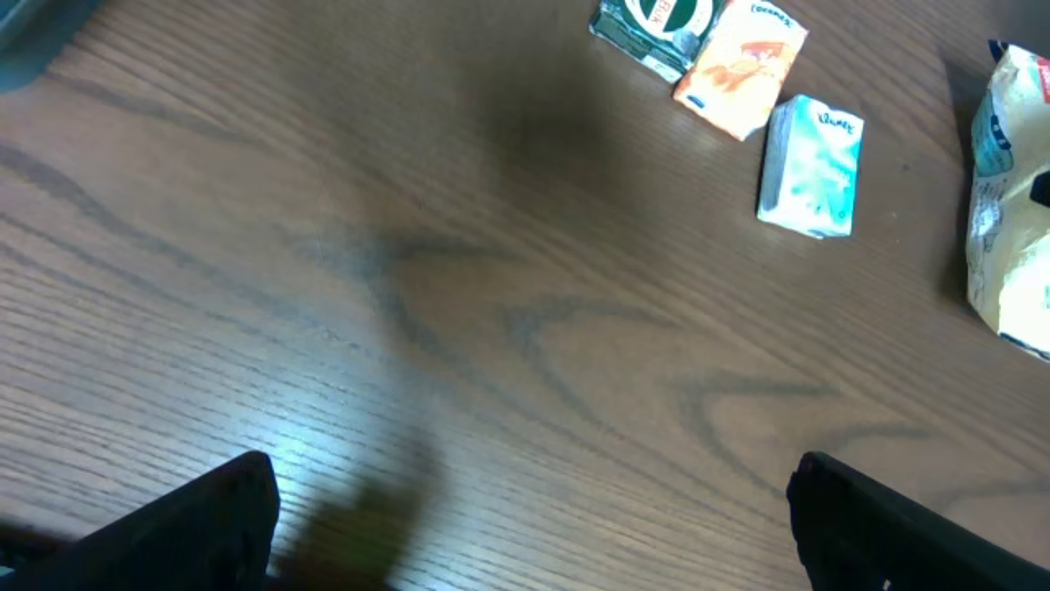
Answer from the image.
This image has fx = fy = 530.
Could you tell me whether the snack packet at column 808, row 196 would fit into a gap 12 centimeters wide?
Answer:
yes
